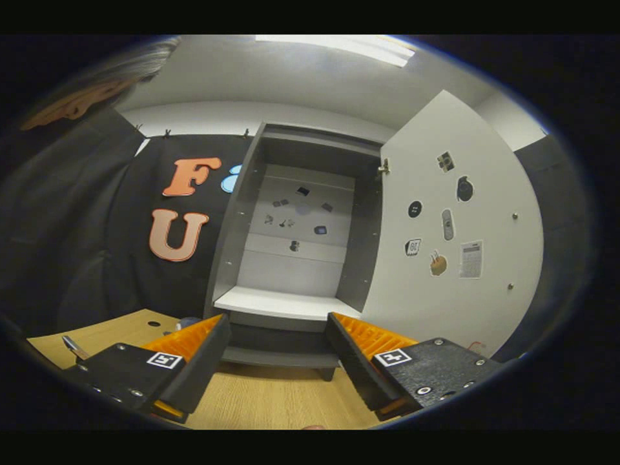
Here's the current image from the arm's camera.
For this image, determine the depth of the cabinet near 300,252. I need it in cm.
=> Approximately 77.1 centimetres.
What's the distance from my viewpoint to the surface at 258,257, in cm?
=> Looks like 73.8 centimetres.
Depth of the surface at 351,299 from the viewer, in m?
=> The surface at 351,299 sits about 0.622 metres away.
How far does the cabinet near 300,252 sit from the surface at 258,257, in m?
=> About 0.161 metres.
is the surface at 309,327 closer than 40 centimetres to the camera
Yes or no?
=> No
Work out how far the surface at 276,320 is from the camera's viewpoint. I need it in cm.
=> The surface at 276,320 sits about 72.2 centimetres away.
